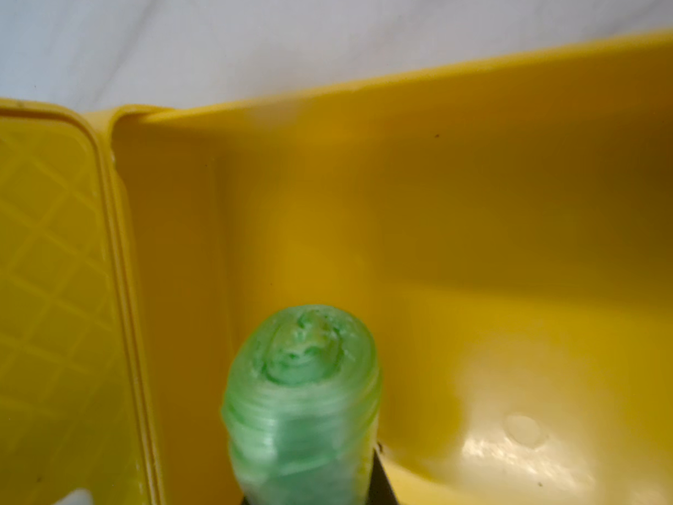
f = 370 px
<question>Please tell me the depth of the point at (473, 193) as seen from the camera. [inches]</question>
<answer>4.5</answer>
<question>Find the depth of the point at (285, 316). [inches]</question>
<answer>3.1</answer>
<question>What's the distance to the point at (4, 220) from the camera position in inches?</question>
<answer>2.7</answer>
